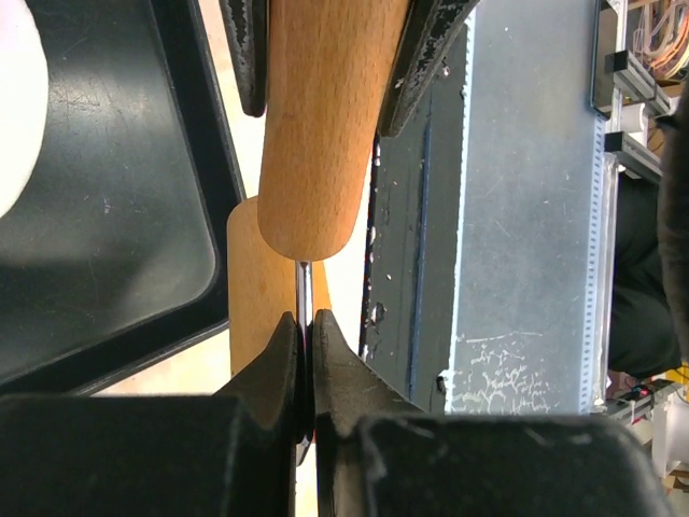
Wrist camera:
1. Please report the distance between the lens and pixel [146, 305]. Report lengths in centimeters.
24.6 centimeters
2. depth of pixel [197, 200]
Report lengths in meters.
0.265 meters
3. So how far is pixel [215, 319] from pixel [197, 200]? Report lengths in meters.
0.069 meters
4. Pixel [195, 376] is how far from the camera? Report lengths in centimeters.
26.9 centimeters
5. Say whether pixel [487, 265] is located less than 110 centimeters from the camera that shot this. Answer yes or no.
yes
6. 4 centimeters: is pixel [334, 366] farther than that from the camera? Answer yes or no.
yes
